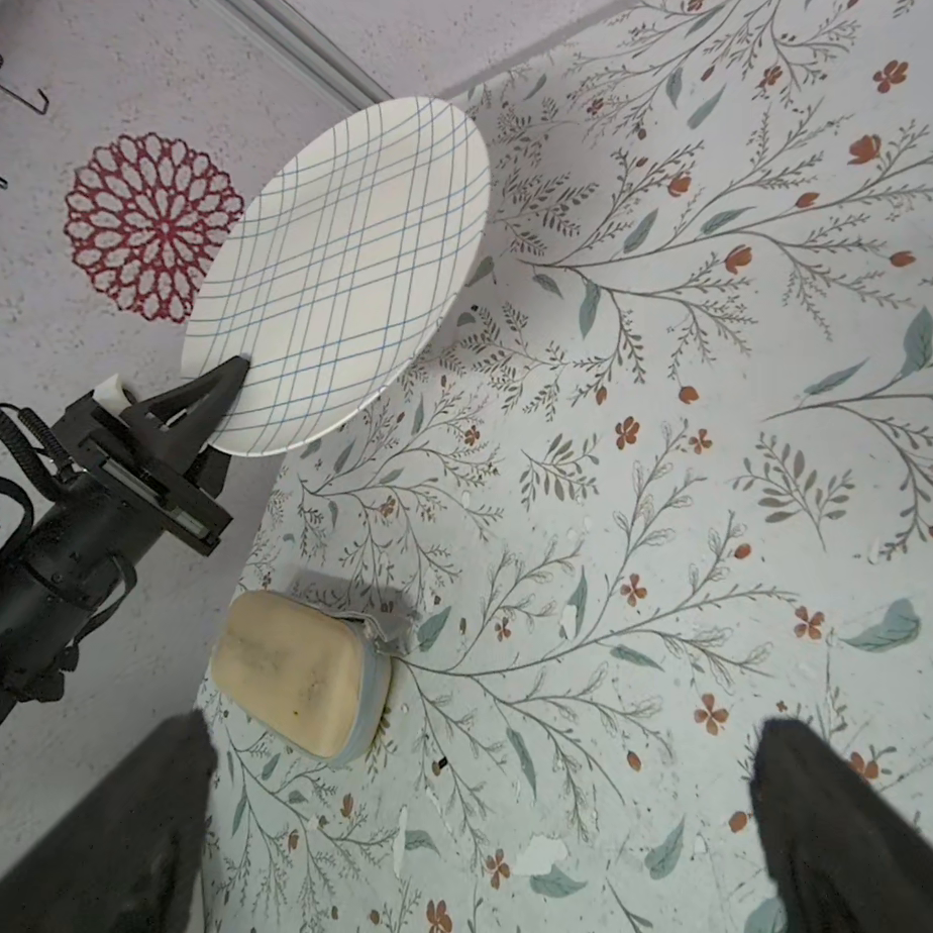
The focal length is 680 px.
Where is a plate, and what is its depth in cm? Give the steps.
Pixel: (341, 269)
Opposite edges: (242, 387), (469, 118)
Size in the image = √((469 - 242)² + (387 - 118)²) = 352 px
True size ≈ 21.4 cm
Depth = focal length · true size / size in the image = 680 · 21.4 / 352 = 41.3 cm
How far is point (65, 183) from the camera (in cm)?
60.2
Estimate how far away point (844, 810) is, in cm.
7.5
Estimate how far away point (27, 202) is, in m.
0.583
